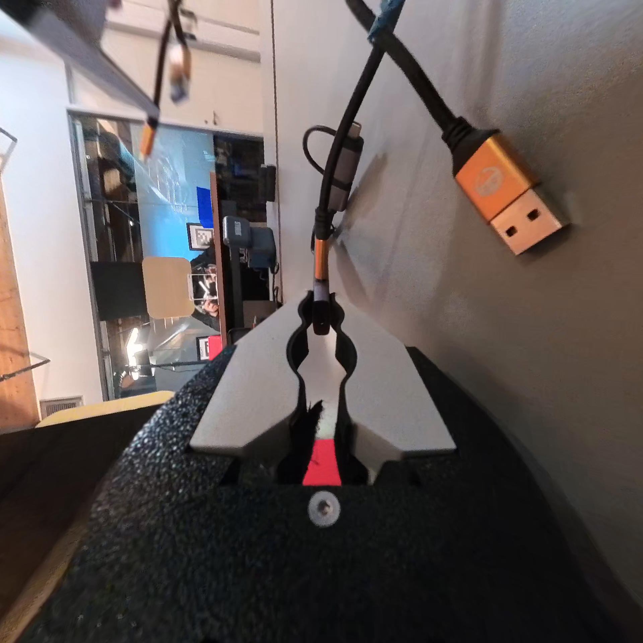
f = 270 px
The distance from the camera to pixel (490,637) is 4 cm.
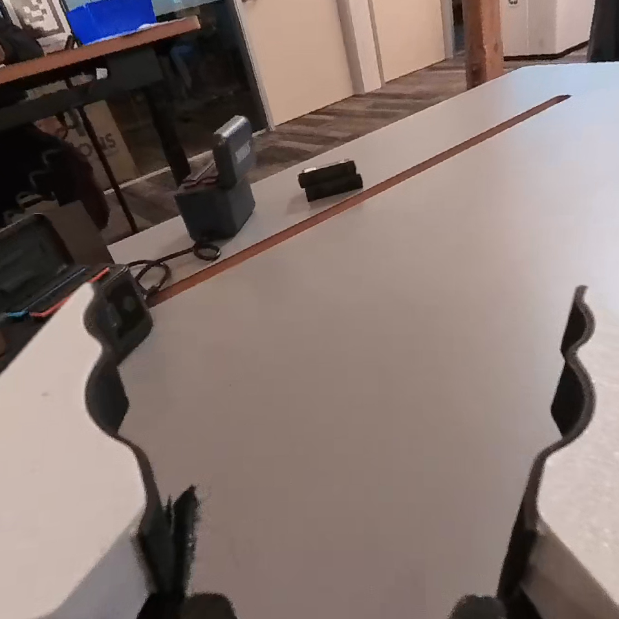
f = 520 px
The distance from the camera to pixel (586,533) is 7 cm.
